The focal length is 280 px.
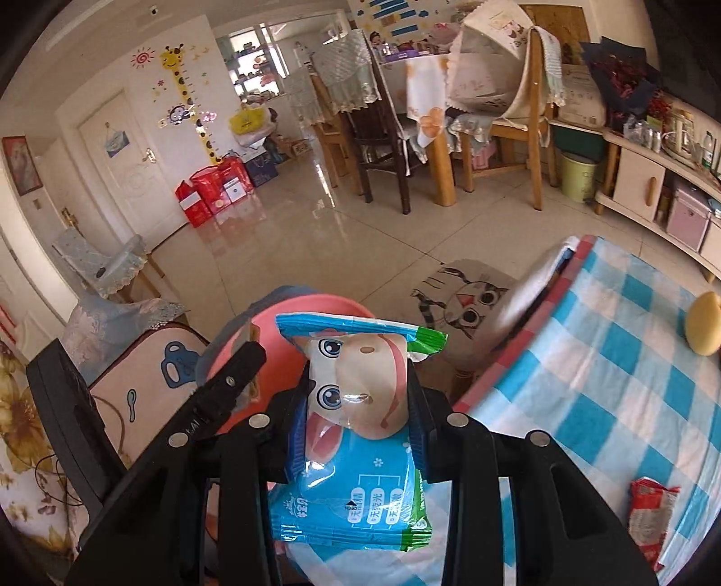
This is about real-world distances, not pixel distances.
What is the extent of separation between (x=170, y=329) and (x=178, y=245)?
86.83 inches

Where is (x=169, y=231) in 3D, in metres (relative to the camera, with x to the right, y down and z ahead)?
(-2.201, -0.760, 2.547)

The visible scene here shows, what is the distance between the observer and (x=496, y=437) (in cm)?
7.3

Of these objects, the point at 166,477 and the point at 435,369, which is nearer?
the point at 166,477

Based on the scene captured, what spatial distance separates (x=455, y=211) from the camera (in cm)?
129.3

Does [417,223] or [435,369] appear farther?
[417,223]

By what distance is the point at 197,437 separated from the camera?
0.088 meters

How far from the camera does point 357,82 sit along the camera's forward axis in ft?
2.836

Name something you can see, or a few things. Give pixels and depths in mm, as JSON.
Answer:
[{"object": "blue wipes packet", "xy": [356, 451], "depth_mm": 94}]

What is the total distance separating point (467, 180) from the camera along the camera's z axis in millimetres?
1357

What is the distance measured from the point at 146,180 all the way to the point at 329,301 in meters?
3.191

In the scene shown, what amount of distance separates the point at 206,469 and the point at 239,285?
144.5cm

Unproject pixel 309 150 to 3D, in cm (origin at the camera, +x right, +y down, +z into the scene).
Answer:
(-66.3, -184.6, 307.9)

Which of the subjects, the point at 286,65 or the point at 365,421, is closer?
the point at 365,421

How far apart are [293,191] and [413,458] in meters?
2.358

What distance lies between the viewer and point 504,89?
0.861 m

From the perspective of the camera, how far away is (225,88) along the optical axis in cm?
212.0

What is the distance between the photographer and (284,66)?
112.38 inches
